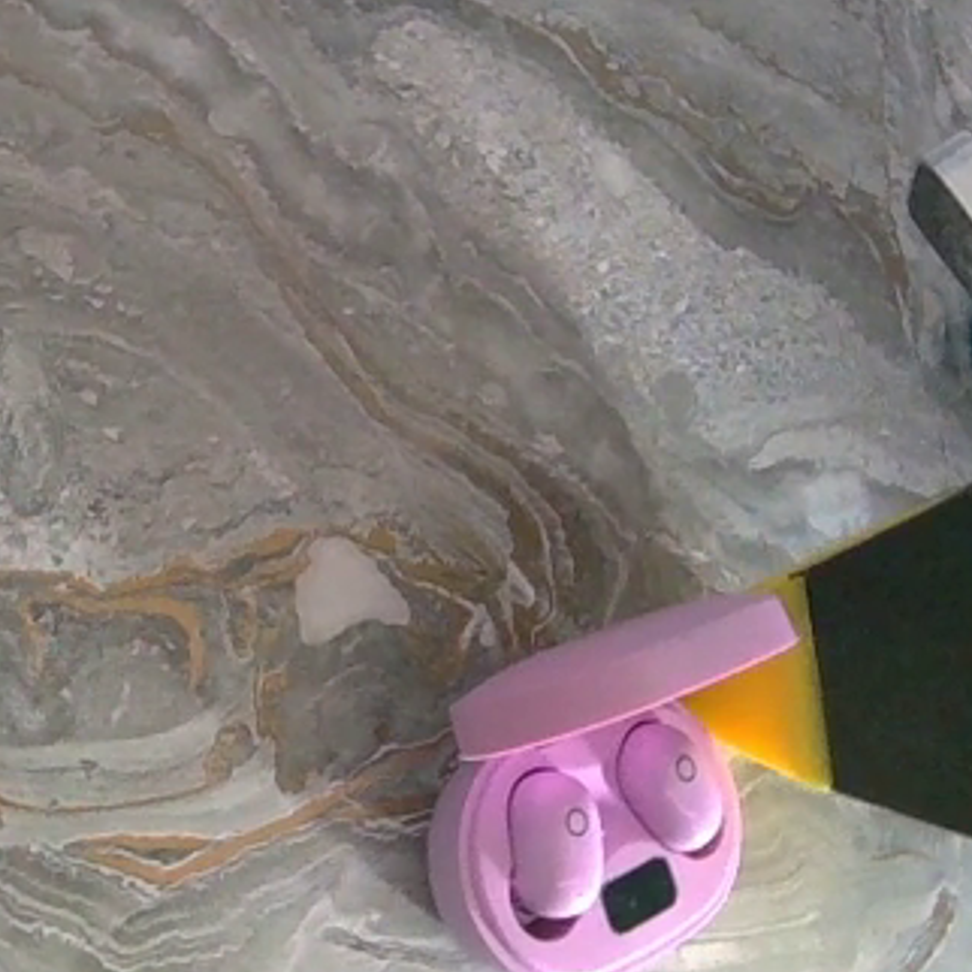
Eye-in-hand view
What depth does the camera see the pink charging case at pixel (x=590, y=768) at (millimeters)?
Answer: 192 millimeters
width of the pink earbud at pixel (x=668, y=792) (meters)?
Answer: 0.014 meters
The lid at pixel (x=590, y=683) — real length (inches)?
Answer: 2.1 inches
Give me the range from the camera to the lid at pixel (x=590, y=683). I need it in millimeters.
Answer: 173 millimeters
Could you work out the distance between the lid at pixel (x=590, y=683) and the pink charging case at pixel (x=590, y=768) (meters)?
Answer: 0.027 meters
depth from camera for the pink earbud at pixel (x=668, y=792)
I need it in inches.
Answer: 7.7 inches
